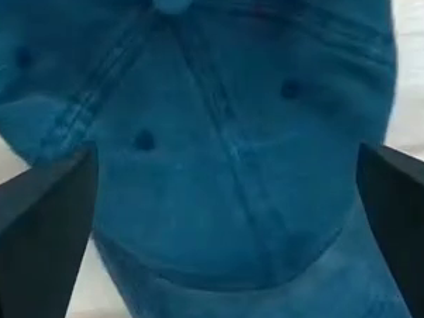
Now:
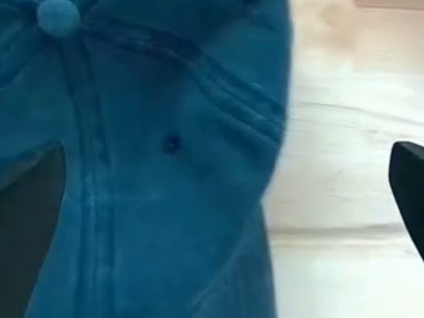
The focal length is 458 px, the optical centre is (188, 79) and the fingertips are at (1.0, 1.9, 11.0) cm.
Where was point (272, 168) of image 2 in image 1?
[393, 92]
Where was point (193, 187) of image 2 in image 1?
[321, 123]
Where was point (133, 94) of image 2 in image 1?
[245, 54]
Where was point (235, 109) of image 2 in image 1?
[351, 47]
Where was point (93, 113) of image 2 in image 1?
[212, 76]
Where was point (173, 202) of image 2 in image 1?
[305, 139]
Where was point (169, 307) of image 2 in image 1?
[332, 220]
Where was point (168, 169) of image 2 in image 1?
[293, 112]
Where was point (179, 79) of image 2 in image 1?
[287, 32]
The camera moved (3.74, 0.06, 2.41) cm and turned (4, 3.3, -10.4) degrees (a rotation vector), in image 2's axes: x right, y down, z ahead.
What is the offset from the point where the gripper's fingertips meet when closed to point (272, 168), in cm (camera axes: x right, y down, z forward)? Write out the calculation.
Match in image 1: (393, 92)
Lens distortion: small
Corrected for the turn = (393, 92) rotated by (-4, -3.3, 10.4) degrees = (355, 157)
Disparity in x = 355 - 272 = 83 px
Pixels from centre = 355 - 188 = 167 px
Depth = (focal length * move right - pixels from centre * move ahead) / disparity = (458 * 3.74 - 167 * 2.41) / 83 = (1712.92 - 402.47) / 83 = 1310.45 / 83 = 15.8 cm
Right of the camera = (x - centre x) * depth / focal length = (272 - 188) * 15.8 / 458 = 2.9 cm
Down from the camera = (y - centre y) * depth / focal length = (168 - 79) * 15.8 / 458 = 3.1 cm
Offset = (right, down, depth) - fingertips = (2.9, 3.1, 15.8) - (1.0, 1.9, 11.0) = (1.9, 1.2, 4.8) cm
Between the fingers? no
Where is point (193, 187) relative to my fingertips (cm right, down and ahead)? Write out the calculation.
Match in image 1: (321, 123)
Lens distortion: small
Corrected for the turn = (321, 123) rotated by (-4, -3.3, 10.4) degrees = (281, 175)
Disparity in x = 281 - 193 = 88 px
Pixels from centre = 281 - 188 = 93 px
Depth = (focal length * move right - pixels from centre * move ahead) / disparity = (458 * 3.74 - 93 * 2.41) / 88 = (1712.92 - 224.13) / 88 = 1488.79 / 88 = 16.9 cm
Right of the camera = (x - centre x) * depth / focal length = (193 - 188) * 16.9 / 458 = 0.2 cm
Down from the camera = (y - centre y) * depth / focal length = (187 - 79) * 16.9 / 458 = 4.0 cm
Offset = (right, down, depth) - fingertips = (0.2, 4.0, 16.9) - (1.0, 1.9, 11.0) = (-0.8, 2.1, 5.9) cm
Between the fingers? no
